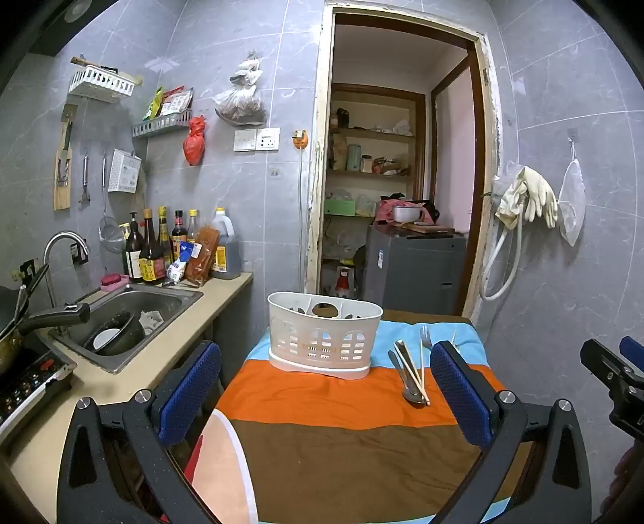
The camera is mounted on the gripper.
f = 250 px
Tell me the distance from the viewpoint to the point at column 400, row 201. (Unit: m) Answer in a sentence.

The point at column 400, row 201 lies at roughly 1.845 m from the camera.

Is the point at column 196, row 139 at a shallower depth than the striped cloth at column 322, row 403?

nope

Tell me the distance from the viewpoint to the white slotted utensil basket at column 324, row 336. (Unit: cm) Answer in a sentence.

The distance between the lens and the white slotted utensil basket at column 324, row 336 is 37.8 cm.

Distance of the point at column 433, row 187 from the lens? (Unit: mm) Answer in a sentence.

The point at column 433, row 187 sits 1794 mm from the camera.

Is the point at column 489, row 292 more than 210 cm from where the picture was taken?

nope

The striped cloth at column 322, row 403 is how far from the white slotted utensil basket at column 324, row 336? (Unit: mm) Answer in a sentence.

distance from the white slotted utensil basket at column 324, row 336 to the striped cloth at column 322, row 403 is roughly 107 mm

